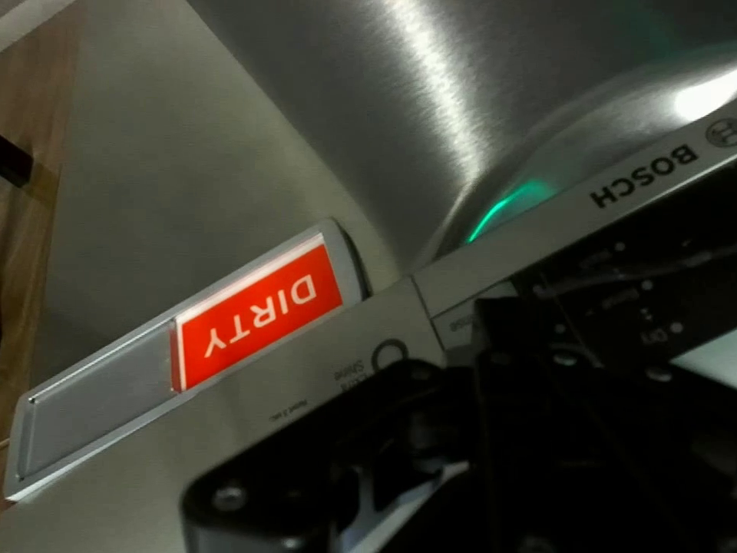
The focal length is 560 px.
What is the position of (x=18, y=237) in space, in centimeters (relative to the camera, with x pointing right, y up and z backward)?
(-25.5, 2.8, -42.4)

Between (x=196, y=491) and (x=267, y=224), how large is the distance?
0.197 meters

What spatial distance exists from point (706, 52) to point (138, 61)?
0.394 meters

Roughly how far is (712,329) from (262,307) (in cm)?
16.3

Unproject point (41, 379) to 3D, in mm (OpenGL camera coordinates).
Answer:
(-160, -50, -285)

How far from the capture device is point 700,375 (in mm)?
118

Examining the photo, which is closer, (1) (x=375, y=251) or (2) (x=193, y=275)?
(1) (x=375, y=251)

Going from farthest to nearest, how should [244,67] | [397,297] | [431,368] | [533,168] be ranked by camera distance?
[244,67] → [533,168] → [397,297] → [431,368]

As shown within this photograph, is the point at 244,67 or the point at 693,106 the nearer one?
the point at 693,106

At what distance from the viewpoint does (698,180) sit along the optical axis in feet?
0.560

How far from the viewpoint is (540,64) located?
0.823ft

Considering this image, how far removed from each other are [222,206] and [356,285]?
11.5 centimetres

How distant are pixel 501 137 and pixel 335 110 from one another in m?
0.100

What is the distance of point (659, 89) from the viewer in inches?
8.46

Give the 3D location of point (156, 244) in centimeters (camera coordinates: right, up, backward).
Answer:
(-11.2, 1.7, -30.5)

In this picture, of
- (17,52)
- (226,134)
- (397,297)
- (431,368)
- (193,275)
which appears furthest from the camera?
(17,52)

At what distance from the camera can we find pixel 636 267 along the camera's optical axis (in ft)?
0.551

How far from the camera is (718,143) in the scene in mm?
173

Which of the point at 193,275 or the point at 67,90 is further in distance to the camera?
the point at 67,90

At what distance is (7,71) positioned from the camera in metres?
0.642

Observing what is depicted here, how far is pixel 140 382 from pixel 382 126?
0.527 ft

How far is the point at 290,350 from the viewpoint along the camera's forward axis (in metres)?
0.211

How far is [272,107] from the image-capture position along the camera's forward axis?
0.328m
